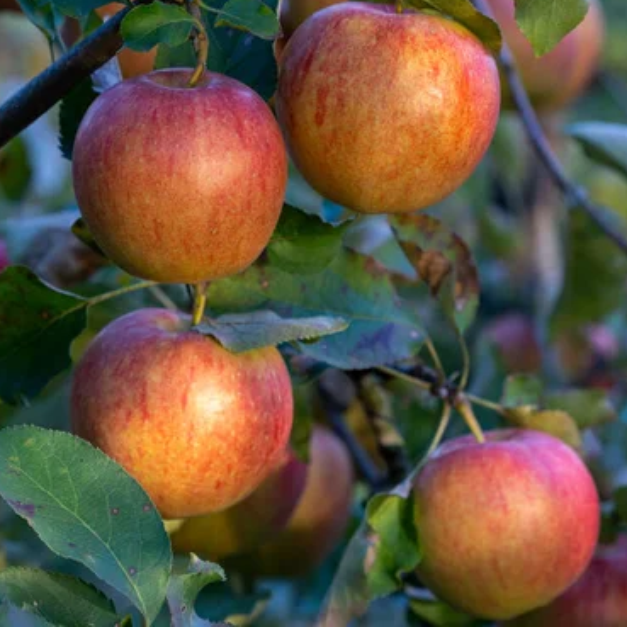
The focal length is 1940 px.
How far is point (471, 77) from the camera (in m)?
0.632
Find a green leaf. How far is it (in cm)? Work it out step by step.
Location: (330, 298)
Edges: (213, 282), (422, 333)
Size in the image = √((422 - 213)² + (333 - 282)²) = 215 px
Actual size ≈ 8.4 cm
Depth = focal length × actual size / size in the image = 1940 × 8.4 / 215 = 75.8 cm
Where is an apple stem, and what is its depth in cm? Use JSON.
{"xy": [199, 28], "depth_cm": 61.1}
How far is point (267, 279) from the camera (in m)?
0.730
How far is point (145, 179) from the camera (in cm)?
60.1
